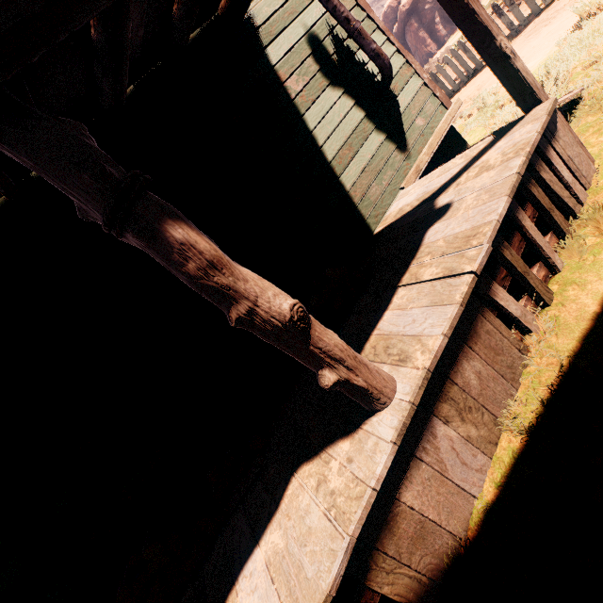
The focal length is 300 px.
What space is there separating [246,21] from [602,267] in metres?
4.62

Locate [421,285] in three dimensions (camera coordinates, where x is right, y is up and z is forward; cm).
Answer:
(98, 13, 245)

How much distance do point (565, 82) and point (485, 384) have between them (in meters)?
4.83

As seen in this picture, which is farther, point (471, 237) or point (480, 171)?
point (480, 171)

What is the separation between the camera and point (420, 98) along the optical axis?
4.78 meters

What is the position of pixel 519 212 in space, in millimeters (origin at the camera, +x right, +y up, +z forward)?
(1739, 710, 2404)

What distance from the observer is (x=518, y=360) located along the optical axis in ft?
7.44

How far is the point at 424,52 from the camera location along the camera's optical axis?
20.9m

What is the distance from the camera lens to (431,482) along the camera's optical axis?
1.86 meters

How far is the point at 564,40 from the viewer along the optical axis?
5.25 m

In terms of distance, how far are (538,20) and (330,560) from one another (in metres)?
11.4

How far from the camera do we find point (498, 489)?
1942mm

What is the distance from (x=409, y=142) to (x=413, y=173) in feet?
1.86

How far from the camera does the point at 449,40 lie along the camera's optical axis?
19.0m

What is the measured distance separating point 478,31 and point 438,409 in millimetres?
3154

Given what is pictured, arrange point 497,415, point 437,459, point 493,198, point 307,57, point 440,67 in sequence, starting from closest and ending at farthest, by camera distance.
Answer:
point 437,459
point 497,415
point 493,198
point 307,57
point 440,67

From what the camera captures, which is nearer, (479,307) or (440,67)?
(479,307)

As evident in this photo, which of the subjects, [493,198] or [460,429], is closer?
[460,429]

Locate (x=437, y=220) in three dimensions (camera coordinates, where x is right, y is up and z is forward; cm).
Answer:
(131, 77, 290)

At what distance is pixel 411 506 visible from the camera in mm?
1792

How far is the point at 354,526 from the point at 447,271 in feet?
5.75

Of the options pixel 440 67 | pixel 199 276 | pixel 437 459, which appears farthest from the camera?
pixel 440 67

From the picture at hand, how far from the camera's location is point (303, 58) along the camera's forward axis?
158 inches
